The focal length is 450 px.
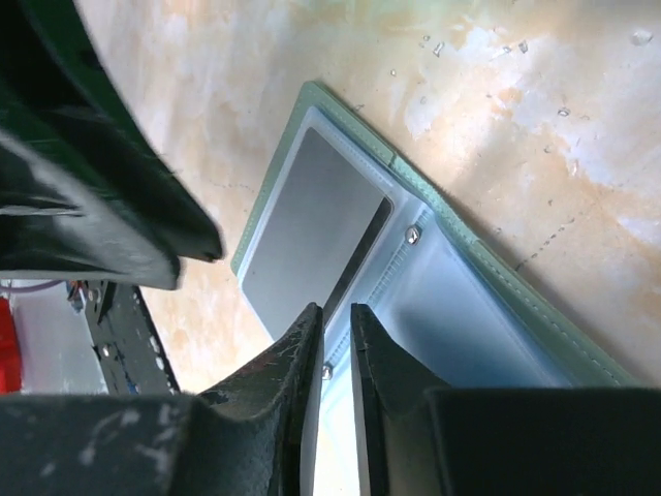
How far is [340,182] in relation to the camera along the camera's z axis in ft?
0.562

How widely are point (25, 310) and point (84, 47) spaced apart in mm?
721

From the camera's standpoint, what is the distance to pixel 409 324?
0.149 m

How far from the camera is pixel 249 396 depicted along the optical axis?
0.249 feet

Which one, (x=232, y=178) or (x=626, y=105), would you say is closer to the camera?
(x=626, y=105)

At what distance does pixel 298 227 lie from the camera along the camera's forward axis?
0.192m

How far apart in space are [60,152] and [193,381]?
195mm

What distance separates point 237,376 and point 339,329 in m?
0.091

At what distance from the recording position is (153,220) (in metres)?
0.146

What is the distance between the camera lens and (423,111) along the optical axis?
144mm

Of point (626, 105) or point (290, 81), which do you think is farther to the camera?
point (290, 81)

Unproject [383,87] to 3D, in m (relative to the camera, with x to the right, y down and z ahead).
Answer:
(0.019, -0.057, 0.157)

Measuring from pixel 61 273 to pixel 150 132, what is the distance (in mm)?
199

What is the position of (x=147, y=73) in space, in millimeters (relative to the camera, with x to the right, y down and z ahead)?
(-130, -124, 322)

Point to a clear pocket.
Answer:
(470, 331)

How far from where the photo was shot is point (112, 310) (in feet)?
1.311

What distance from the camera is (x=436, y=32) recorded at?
0.139 meters

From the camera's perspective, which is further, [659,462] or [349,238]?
[349,238]
